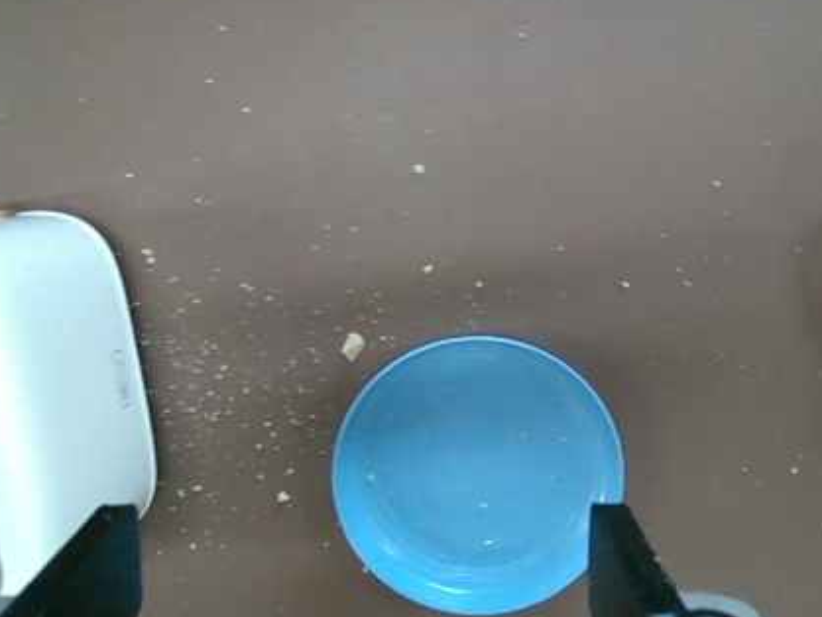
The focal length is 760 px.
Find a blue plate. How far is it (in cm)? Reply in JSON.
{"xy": [476, 450], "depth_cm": 53.4}
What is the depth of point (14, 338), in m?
0.39
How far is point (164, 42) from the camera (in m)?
0.52
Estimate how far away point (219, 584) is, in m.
0.55
